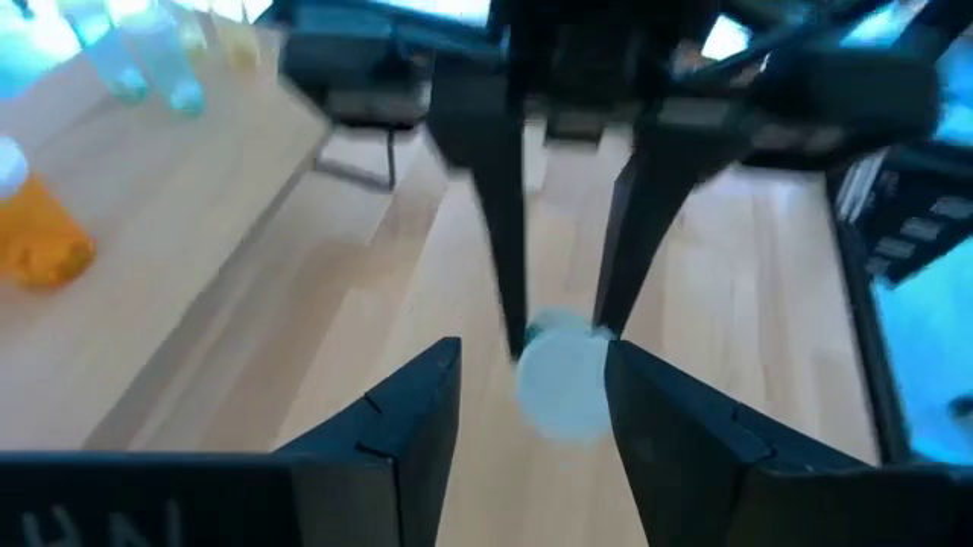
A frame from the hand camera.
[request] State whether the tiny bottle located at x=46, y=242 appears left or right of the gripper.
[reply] Left
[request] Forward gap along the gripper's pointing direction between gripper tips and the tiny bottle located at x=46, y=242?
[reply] 13.4 cm
